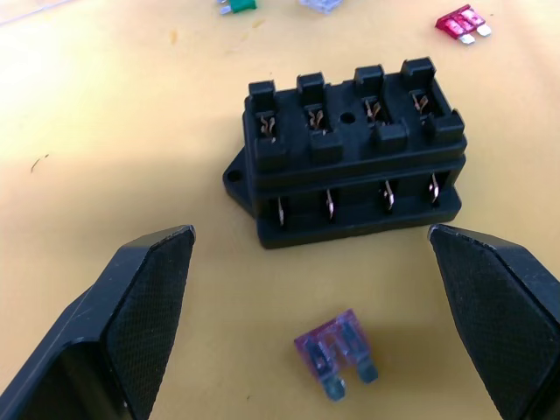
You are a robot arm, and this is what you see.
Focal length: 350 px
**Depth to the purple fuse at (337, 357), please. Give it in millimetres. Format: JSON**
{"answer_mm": 94}

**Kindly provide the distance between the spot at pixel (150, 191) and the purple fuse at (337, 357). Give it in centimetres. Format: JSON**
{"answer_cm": 8.9}

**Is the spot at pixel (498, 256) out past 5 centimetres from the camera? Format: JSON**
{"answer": true}

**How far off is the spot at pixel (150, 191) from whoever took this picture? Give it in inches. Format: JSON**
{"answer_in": 5.2}

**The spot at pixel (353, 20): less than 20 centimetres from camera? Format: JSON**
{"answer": true}

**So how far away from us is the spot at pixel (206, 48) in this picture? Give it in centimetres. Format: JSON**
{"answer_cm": 17.0}

